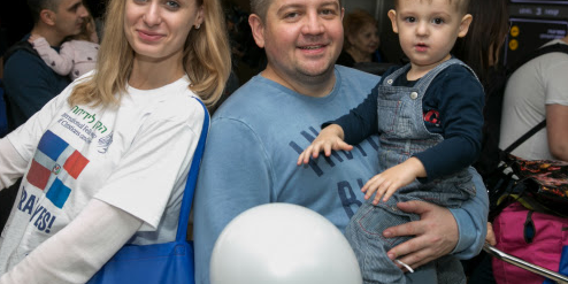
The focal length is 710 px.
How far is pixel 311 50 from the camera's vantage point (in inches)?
75.4

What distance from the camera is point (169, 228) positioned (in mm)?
1821

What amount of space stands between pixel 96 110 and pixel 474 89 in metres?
1.00

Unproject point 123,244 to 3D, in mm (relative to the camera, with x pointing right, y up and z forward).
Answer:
(-375, -240, 1687)

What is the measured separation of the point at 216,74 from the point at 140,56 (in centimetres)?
21

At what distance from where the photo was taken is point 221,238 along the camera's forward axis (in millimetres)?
1460

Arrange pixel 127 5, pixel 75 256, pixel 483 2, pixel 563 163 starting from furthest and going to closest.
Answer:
pixel 483 2
pixel 563 163
pixel 127 5
pixel 75 256

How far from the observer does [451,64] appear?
1.95 meters

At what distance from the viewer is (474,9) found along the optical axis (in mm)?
3220

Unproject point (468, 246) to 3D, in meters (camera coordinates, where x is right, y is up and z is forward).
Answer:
(0.51, -0.29, 1.95)

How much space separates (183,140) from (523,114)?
230 cm

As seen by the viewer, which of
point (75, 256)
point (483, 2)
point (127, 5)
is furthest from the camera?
point (483, 2)

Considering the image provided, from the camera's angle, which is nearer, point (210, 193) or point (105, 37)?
point (210, 193)

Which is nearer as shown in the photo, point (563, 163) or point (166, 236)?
point (166, 236)

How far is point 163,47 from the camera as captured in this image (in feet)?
6.25

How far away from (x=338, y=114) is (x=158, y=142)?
1.86 ft

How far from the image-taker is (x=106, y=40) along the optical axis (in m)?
2.04

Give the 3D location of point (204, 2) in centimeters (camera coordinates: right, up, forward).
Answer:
(-22, 39, 199)

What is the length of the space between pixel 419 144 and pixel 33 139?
3.55 feet

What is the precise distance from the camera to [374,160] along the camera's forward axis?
6.71 ft

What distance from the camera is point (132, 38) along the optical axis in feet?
6.25

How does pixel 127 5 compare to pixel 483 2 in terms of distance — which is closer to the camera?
pixel 127 5

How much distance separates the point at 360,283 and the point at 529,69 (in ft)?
7.67
